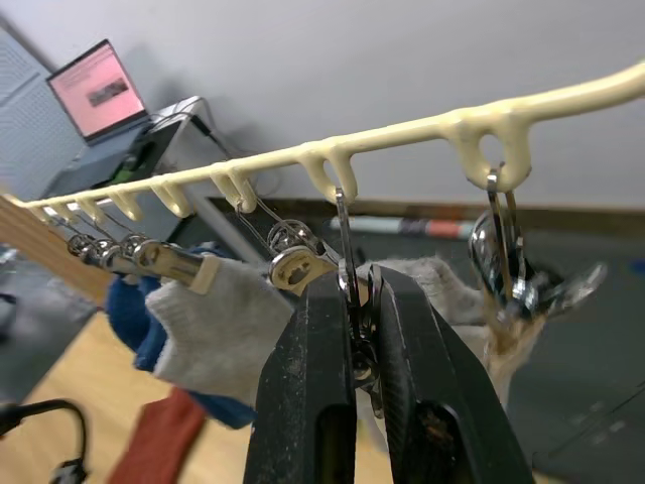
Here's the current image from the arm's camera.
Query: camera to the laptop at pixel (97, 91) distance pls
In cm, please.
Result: 121.6
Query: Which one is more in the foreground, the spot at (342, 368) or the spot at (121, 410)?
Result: spot at (342, 368)
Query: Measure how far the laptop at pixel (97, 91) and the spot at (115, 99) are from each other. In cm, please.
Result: 6.8
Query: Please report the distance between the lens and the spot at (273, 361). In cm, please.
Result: 7.0
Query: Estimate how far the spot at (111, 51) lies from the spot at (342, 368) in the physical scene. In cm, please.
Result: 135.1
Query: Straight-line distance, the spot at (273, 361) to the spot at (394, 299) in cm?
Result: 2.8
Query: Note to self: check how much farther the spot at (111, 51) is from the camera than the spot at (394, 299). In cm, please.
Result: 104.7
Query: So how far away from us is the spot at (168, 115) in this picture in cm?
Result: 113.2
